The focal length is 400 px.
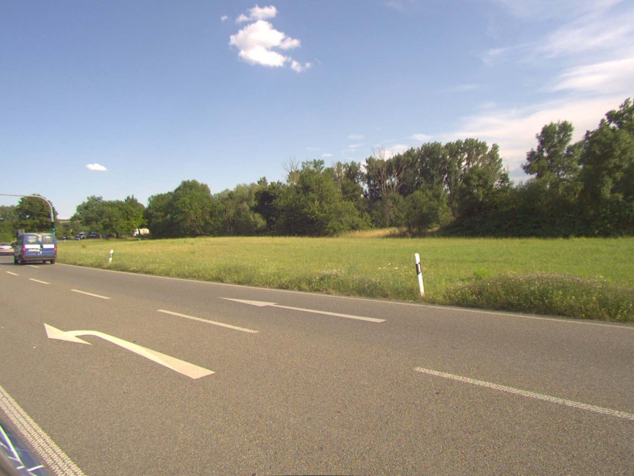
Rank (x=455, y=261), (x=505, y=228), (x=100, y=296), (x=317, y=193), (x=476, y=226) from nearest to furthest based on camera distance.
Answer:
1. (x=100, y=296)
2. (x=455, y=261)
3. (x=505, y=228)
4. (x=476, y=226)
5. (x=317, y=193)

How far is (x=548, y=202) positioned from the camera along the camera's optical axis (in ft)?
123

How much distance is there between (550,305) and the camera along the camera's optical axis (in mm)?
7276

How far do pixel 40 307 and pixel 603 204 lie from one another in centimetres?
4086

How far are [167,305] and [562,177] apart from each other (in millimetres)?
43137

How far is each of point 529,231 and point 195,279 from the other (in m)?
34.1

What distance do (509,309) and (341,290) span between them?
422cm

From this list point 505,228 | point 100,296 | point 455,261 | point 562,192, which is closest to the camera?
point 100,296

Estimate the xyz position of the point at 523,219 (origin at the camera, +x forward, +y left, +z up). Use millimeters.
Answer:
(38888, -20267, 1726)

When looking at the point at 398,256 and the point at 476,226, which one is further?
the point at 476,226

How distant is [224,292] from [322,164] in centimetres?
5746

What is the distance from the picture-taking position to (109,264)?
22.5m

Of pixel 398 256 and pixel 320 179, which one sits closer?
pixel 398 256

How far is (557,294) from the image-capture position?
23.7 feet

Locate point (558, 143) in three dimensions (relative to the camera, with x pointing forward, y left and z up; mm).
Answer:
(41242, -25219, 9534)

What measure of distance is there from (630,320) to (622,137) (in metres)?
36.1

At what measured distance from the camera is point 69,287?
1351 cm

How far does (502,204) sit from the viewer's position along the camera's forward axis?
4208 cm

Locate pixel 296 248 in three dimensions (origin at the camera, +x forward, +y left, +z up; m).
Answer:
(28.94, 1.52, -0.74)

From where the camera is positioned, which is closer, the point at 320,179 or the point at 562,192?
the point at 562,192

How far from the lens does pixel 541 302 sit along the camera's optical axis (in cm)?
734

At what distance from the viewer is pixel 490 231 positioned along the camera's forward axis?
41774 millimetres

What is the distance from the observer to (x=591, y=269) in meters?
11.6
